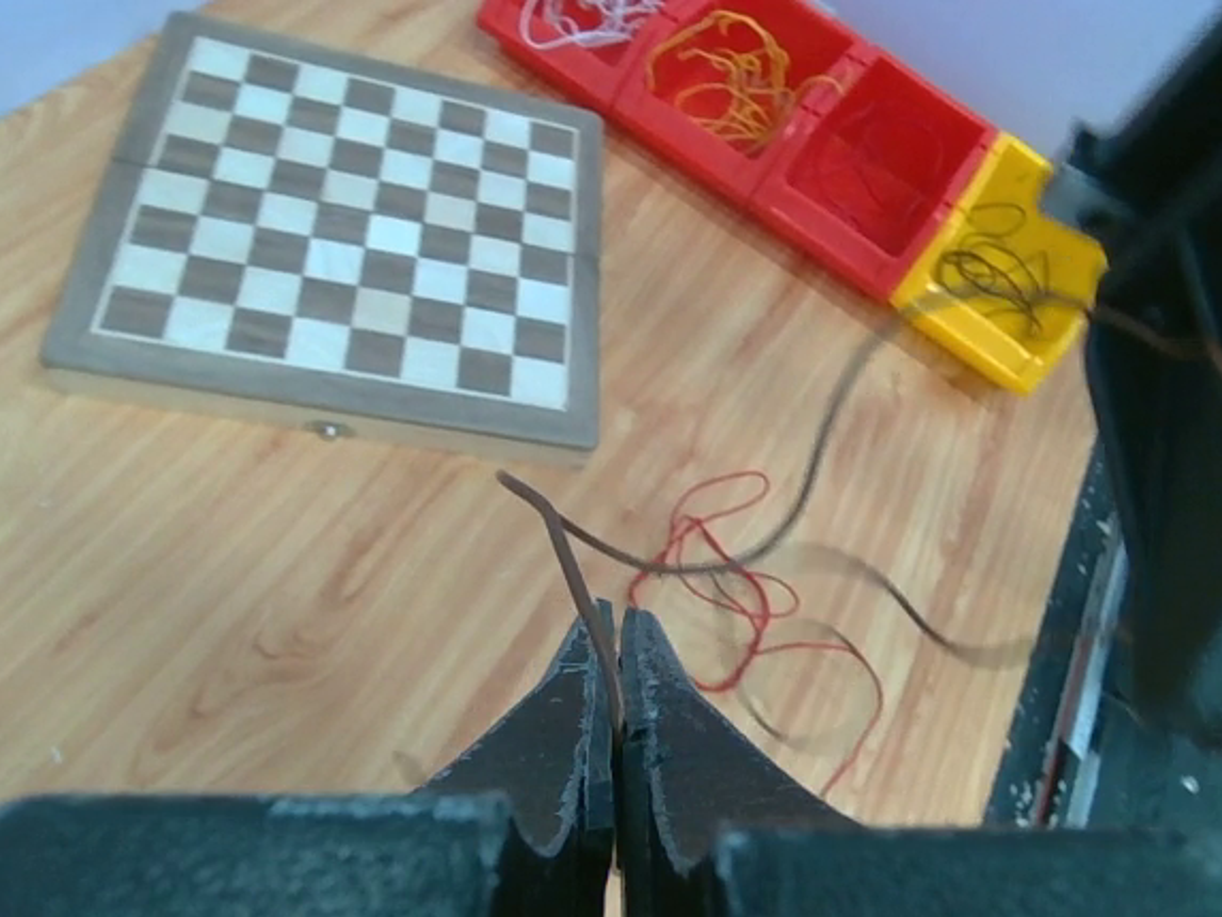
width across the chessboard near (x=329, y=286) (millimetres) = 286
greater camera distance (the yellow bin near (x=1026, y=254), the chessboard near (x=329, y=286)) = yellow bin
